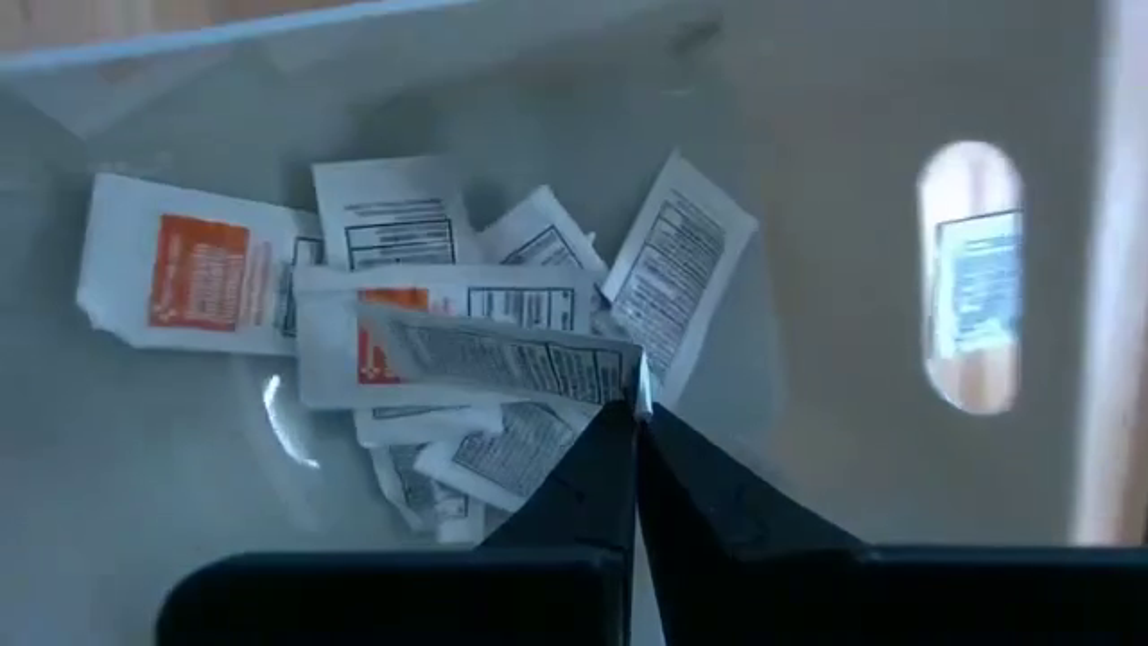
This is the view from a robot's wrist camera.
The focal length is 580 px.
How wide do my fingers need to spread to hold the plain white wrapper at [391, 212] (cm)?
3.0 centimeters
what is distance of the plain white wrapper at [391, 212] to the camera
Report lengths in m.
0.126 meters
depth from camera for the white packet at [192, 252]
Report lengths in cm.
11.2 centimeters
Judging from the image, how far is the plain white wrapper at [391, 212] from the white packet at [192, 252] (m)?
0.039 meters
